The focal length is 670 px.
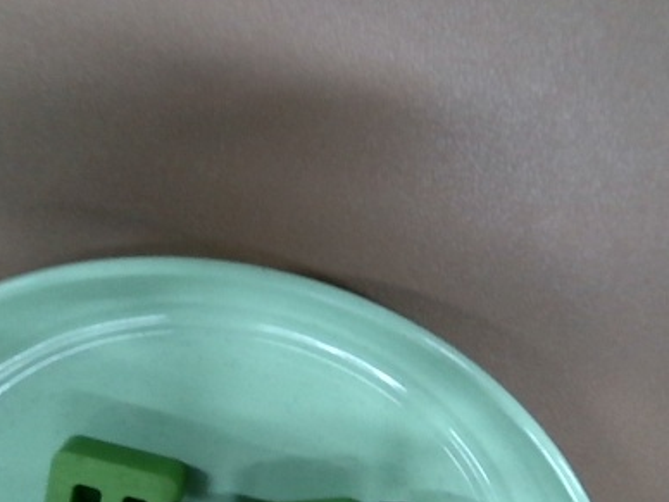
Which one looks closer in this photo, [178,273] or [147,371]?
[178,273]

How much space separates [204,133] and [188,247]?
0.084 ft

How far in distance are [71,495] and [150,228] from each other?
0.065m

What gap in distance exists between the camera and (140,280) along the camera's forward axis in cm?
13.2

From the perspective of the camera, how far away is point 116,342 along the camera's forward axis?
150 millimetres

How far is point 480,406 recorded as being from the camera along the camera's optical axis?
0.140 metres

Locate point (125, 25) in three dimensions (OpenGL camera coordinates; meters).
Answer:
(-0.044, 0.048, -0.143)

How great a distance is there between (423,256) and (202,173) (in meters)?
0.053

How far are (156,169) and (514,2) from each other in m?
0.084

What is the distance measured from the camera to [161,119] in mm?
147

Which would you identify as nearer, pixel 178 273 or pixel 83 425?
pixel 178 273

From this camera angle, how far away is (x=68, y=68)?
145 millimetres

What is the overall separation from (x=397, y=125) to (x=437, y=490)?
3.41 inches

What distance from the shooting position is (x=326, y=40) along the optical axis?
14.4 cm

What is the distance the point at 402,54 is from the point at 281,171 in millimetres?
36

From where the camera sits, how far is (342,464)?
158 millimetres

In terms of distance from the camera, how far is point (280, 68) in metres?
0.145

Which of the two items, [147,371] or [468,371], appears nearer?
[468,371]

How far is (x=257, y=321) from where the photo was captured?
14.7 cm

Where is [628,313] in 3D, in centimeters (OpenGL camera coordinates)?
(6.8, -1.5, -15.5)

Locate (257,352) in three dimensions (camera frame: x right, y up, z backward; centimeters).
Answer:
(-1.8, -2.3, -15.1)
